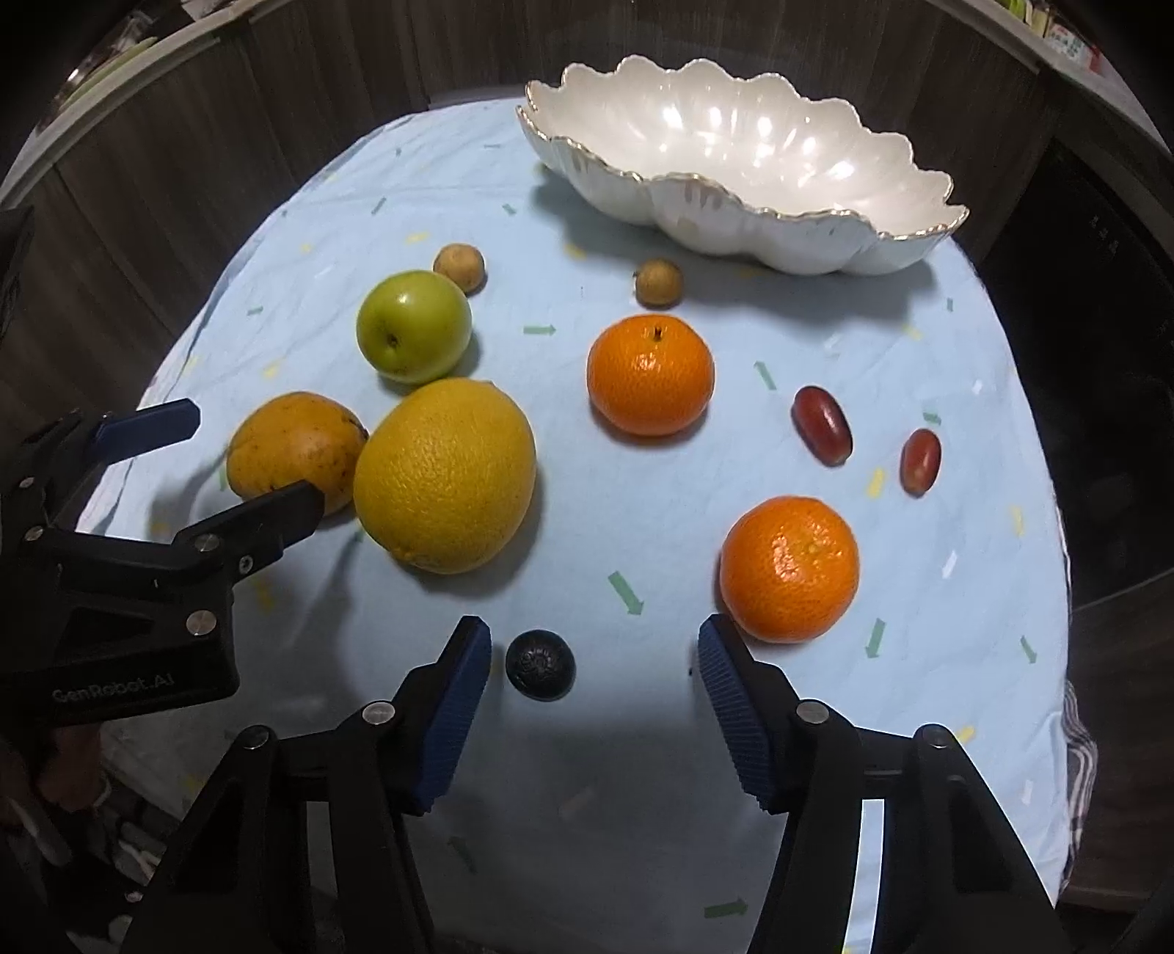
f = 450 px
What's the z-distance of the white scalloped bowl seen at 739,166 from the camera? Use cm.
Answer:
25.4 cm
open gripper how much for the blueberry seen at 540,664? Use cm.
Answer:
2.1 cm
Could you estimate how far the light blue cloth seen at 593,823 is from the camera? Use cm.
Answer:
11.7 cm
